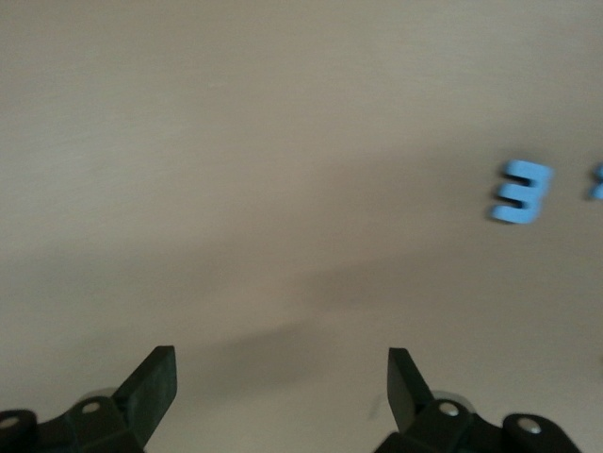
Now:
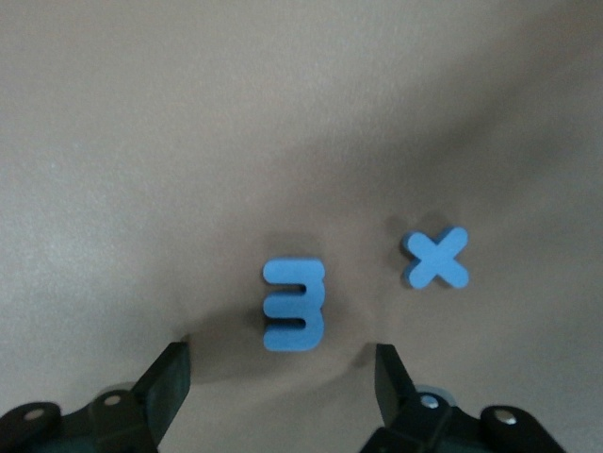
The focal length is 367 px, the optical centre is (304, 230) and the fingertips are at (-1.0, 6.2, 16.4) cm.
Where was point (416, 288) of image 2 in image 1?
[599, 199]
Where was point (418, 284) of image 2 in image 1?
[602, 198]
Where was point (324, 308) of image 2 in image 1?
[545, 199]
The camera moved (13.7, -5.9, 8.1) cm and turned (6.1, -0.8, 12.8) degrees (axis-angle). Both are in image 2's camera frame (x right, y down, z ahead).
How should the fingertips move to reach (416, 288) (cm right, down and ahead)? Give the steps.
Match in image 1: (599, 199)
Lens distortion: small
With the camera's turn undone = (599, 199) rotated by (-6.1, 0.8, -12.8) degrees = (594, 173)
Disparity in x = 594 - 416 = 178 px
Pixels from centre = 594 - 304 = 290 px
Depth = (focal length * move right - pixels from centre * move ahead) / disparity = (367 * 13.7 - 290 * 8.1) / 178 = (5027.9 - 2349) / 178 = 2678.9 / 178 = 15.1 cm
Right of the camera = (x - centre x) * depth / focal length = (416 - 304) * 15.1 / 367 = 4.6 cm
Down from the camera = (y - centre y) * depth / focal length = (288 - 230) * 15.1 / 367 = 2.4 cm
Offset = (right, down, depth) - fingertips = (4.6, 2.4, 15.1) - (-1.0, 6.2, 16.4) = (5.6, -3.8, -1.3) cm
Would the fingertips close on that exact spot? no
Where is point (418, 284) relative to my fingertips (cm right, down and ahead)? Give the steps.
Match in image 1: (602, 198)
Lens distortion: small
With the camera's turn undone = (602, 198) rotated by (-6.1, 0.8, -12.8) degrees = (596, 171)
Disparity in x = 596 - 418 = 178 px
Pixels from centre = 596 - 304 = 292 px
Depth = (focal length * move right - pixels from centre * move ahead) / disparity = (367 * 13.7 - 292 * 8.1) / 178 = (5027.9 - 2365.2) / 178 = 2662.7 / 178 = 15.0 cm
Right of the camera = (x - centre x) * depth / focal length = (418 - 304) * 15.0 / 367 = 4.7 cm
Down from the camera = (y - centre y) * depth / focal length = (284 - 230) * 15.0 / 367 = 2.2 cm
Offset = (right, down, depth) - fingertips = (4.7, 2.2, 15.0) - (-1.0, 6.2, 16.4) = (5.7, -4.0, -1.4) cm
Would the fingertips close on that exact spot? no
